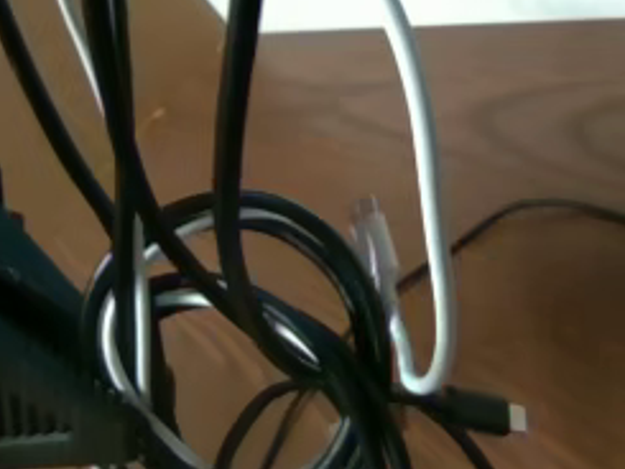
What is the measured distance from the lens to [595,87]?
542 millimetres

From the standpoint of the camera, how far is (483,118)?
0.599 meters

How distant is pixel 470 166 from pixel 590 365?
199mm

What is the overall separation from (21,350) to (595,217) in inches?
13.87

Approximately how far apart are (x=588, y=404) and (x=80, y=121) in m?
0.733

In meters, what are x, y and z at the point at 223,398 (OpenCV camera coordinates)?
(-0.060, 0.109, 0.575)

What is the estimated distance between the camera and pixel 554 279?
0.461 metres

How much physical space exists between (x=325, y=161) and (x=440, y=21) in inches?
6.59

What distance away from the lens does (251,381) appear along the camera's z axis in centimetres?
56.9

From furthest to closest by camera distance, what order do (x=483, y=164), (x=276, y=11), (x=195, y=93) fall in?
(x=195, y=93) → (x=276, y=11) → (x=483, y=164)

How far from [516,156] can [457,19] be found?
210 millimetres

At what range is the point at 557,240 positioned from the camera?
18.82 inches

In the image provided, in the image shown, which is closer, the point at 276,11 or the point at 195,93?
the point at 276,11

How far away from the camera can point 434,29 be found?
735mm

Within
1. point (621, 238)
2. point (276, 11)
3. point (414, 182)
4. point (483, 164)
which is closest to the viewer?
point (621, 238)

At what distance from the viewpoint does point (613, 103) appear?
52.2cm

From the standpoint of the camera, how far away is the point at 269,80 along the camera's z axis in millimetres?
887

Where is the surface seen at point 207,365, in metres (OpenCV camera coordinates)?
(-0.074, 0.092, 0.610)

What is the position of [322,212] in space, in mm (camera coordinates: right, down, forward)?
(9, -18, 649)

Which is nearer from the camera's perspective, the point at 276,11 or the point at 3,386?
the point at 3,386

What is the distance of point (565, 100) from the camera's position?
1.821ft

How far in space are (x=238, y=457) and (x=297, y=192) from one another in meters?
0.242

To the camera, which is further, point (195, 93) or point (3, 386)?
point (195, 93)
